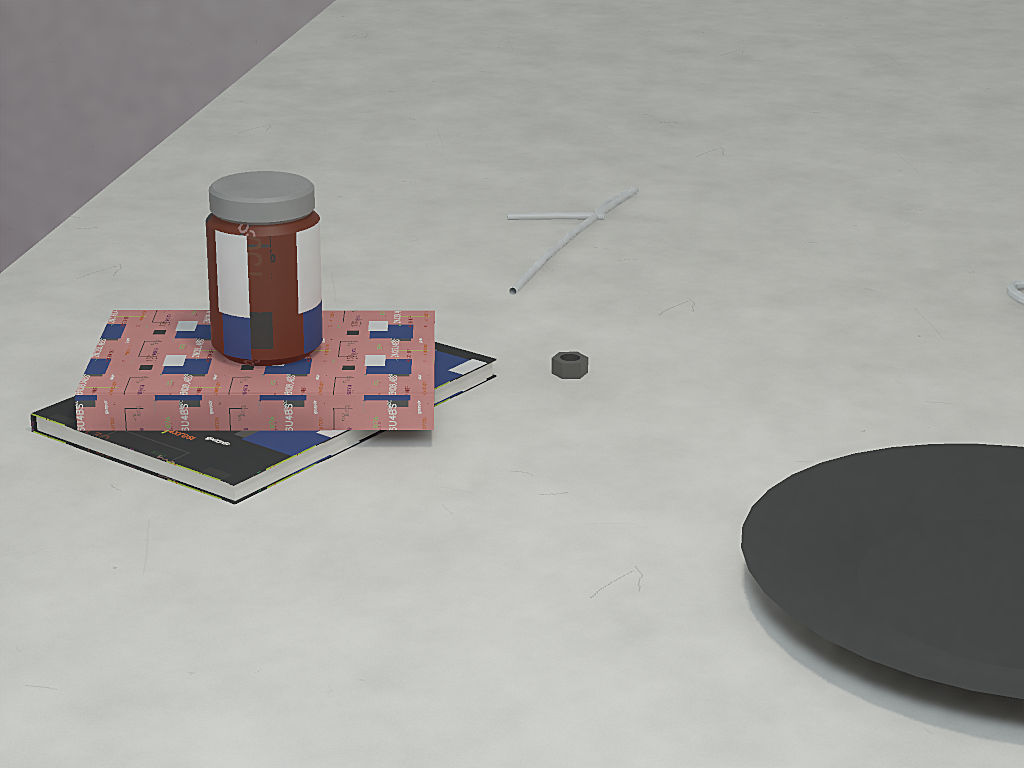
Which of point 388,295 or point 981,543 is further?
point 388,295

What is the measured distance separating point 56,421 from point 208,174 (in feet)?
1.75

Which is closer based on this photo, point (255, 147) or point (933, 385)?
point (933, 385)

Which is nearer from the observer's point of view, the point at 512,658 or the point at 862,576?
the point at 512,658

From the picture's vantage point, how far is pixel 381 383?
1.08m

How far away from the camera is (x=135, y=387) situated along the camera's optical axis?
3.498 feet

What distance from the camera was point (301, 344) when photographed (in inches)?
43.15

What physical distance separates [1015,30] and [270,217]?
131.1 centimetres

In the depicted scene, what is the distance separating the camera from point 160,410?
1.06 m

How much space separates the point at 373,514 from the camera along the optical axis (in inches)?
39.37

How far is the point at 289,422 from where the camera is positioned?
3.503 ft

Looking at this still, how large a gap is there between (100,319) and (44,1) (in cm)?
235.7

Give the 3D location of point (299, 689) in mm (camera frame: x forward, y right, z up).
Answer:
(840, -91, -130)

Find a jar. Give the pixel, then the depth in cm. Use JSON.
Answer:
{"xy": [264, 268], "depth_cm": 107.0}

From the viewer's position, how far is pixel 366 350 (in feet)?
3.68

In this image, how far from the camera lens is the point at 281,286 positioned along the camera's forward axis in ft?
3.53

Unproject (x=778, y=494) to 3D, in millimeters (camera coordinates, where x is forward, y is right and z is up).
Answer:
(980, 133, -55)

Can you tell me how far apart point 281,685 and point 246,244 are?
30.6cm
